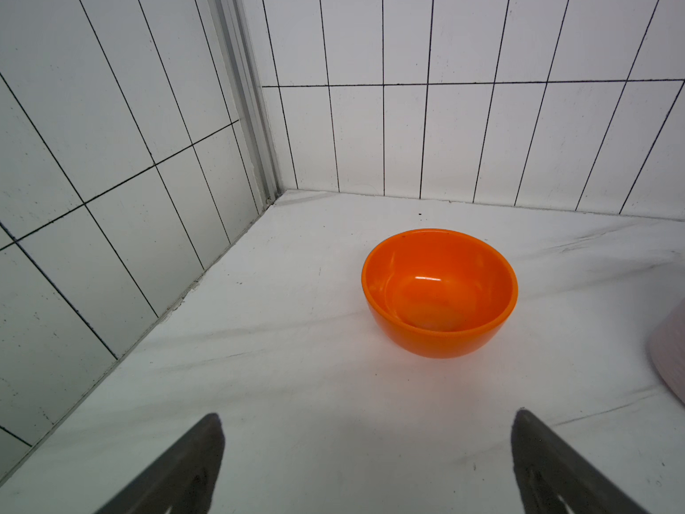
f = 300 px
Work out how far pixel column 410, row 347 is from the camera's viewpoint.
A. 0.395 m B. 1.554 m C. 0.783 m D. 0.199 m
D. 0.199 m
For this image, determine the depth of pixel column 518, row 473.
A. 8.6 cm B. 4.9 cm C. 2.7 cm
A. 8.6 cm
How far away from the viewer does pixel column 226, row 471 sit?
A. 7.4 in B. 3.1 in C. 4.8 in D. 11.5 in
A. 7.4 in
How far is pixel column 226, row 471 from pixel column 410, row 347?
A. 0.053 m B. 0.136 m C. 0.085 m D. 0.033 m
B. 0.136 m
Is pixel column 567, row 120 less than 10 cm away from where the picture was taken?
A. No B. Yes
A. No
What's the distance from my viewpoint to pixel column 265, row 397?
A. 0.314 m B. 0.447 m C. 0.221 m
C. 0.221 m
